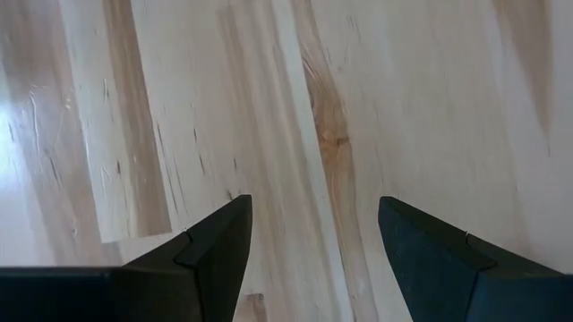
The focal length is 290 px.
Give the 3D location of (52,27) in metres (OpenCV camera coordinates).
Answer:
(-0.139, -0.080, 0.168)

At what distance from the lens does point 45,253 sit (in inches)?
6.67

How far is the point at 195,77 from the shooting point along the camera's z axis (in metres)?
0.157

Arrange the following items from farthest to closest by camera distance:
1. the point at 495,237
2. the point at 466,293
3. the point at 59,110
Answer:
the point at 59,110 > the point at 495,237 > the point at 466,293

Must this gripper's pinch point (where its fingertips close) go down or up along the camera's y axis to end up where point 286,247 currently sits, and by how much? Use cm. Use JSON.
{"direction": "down", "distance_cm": 2.5}

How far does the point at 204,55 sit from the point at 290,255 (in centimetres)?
11.6

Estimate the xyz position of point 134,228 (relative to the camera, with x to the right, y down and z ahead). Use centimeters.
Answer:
(-8.6, 3.7, 16.2)

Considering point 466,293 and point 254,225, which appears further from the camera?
point 254,225

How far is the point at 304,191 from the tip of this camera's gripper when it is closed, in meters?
0.040

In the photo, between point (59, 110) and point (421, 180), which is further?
point (59, 110)

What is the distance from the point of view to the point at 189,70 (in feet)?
0.516

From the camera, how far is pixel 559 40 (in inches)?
5.26

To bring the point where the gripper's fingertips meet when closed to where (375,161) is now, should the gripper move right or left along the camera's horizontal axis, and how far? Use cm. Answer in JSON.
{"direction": "right", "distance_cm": 3.3}

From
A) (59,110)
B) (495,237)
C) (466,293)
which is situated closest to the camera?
(466,293)

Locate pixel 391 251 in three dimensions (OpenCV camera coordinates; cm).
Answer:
(3.4, 2.9, 9.6)

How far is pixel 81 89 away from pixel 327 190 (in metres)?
0.152

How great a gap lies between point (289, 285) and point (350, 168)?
68 millimetres

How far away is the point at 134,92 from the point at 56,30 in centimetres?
6.3

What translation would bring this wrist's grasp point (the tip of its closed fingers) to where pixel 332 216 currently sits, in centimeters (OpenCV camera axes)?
(1.2, 0.8, 3.8)

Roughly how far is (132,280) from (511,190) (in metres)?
0.160

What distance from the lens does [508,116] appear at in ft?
0.448

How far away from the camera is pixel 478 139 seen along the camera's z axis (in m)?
0.138

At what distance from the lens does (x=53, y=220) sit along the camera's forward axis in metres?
0.169

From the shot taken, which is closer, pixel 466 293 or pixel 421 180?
pixel 466 293

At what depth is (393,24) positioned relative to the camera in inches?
5.64

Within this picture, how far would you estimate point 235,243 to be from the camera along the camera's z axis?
84 millimetres

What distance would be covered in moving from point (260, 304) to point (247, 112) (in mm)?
102
